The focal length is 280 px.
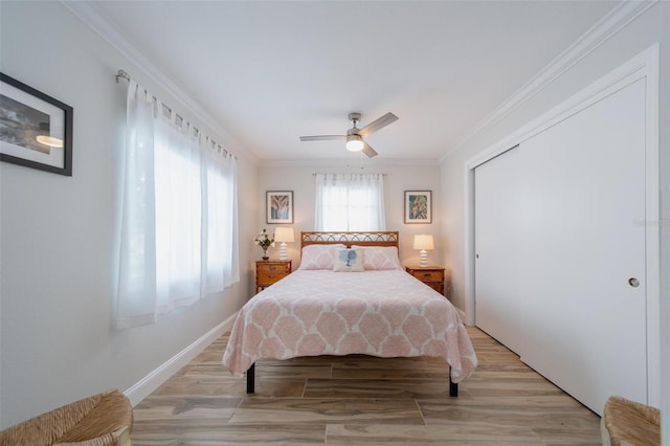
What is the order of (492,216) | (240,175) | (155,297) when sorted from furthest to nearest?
(240,175), (492,216), (155,297)

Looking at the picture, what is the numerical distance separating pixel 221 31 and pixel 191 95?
1028 mm

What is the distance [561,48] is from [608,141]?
2.51ft

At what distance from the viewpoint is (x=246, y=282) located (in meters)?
4.40

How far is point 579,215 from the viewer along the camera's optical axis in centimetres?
204

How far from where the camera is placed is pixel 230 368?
2148mm

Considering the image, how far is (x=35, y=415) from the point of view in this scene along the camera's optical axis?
4.77 ft

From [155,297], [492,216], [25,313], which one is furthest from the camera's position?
[492,216]

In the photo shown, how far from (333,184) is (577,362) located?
362 centimetres

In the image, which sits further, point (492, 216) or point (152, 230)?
point (492, 216)

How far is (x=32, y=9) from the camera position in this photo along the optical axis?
146 centimetres

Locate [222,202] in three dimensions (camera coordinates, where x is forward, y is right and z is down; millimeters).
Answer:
(3418, -1356, -246)

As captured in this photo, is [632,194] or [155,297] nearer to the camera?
[632,194]

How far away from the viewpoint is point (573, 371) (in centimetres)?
211

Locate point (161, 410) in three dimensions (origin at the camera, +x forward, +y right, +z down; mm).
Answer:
(2010, -1228, 1332)

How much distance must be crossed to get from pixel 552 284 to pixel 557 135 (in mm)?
1189

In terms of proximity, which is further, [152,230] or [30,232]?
[152,230]

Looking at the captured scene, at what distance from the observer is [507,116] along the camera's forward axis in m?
2.89

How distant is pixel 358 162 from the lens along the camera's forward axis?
4.75 metres

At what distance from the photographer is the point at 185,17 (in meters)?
1.76

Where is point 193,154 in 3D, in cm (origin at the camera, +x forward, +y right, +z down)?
(277, -138, -67)

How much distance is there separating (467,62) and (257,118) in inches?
83.9

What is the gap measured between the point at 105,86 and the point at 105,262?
1.16m
